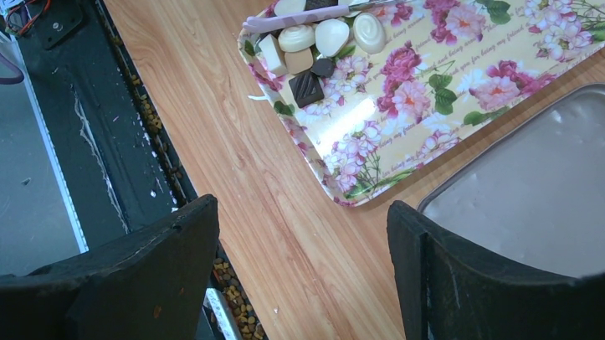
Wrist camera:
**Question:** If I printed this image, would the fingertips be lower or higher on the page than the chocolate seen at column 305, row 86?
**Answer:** The fingertips are lower in the image.

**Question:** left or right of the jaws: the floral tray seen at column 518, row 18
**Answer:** The floral tray seen at column 518, row 18? right.

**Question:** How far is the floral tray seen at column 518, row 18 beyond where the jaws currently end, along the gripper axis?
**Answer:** 7.9in more.

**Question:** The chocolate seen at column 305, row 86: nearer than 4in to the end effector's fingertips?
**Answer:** No

